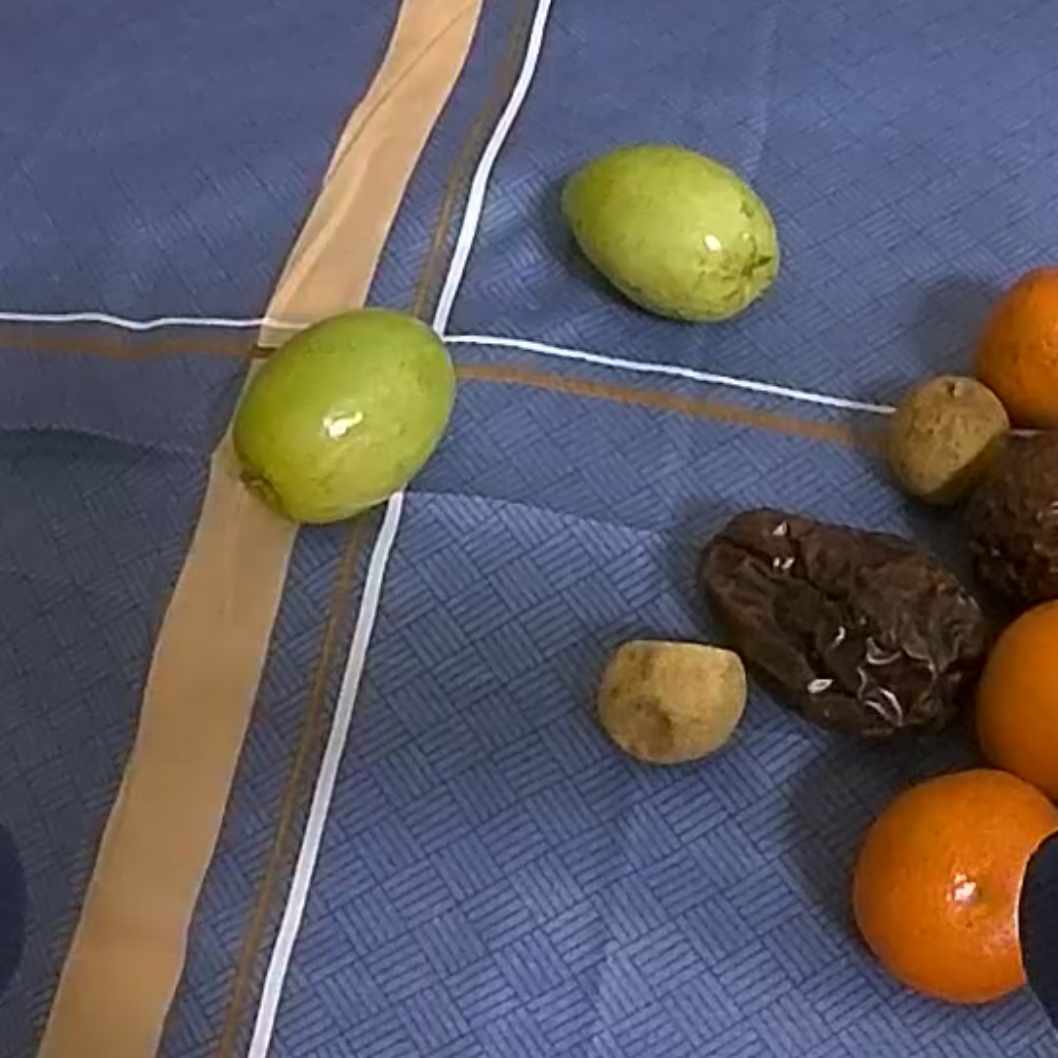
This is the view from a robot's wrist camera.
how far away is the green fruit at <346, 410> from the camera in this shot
Approximately 0.241 meters
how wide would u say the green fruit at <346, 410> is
Approximately 0.050 meters
